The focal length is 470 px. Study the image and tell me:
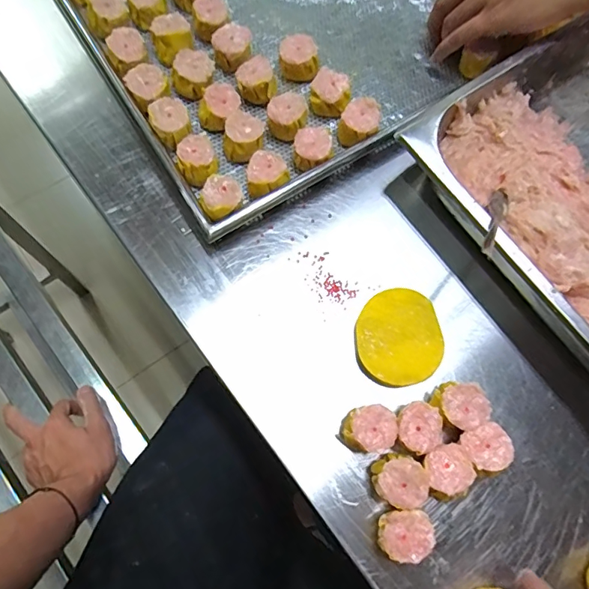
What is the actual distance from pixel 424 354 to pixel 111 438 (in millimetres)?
377

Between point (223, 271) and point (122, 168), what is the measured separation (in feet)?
0.475

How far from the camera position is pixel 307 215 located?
448mm

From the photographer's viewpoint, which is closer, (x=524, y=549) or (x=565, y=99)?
(x=524, y=549)

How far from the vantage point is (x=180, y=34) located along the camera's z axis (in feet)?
1.508

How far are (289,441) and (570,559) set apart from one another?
0.777 ft

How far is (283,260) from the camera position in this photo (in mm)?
432

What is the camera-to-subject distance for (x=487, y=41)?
46.8cm

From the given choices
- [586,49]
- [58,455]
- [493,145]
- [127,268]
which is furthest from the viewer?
[127,268]

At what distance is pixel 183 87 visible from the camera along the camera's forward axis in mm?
456

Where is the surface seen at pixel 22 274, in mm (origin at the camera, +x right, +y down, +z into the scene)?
(-362, -26, 627)

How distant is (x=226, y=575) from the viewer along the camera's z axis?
1.468 feet

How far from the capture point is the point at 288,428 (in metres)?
0.405

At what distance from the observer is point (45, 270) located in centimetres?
107.6

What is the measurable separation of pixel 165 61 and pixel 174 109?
80 mm

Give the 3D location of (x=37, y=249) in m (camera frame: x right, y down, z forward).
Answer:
(-0.556, -0.098, 1.019)

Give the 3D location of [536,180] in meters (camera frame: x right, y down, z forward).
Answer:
(0.211, -0.100, 0.410)

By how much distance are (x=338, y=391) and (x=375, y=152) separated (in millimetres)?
235

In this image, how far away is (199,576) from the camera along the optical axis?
1.405ft

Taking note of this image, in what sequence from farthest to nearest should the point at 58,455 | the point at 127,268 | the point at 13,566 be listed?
the point at 127,268, the point at 58,455, the point at 13,566

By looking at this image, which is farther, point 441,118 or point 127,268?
point 127,268

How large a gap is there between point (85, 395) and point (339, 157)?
399 millimetres

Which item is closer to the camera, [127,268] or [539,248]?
[539,248]
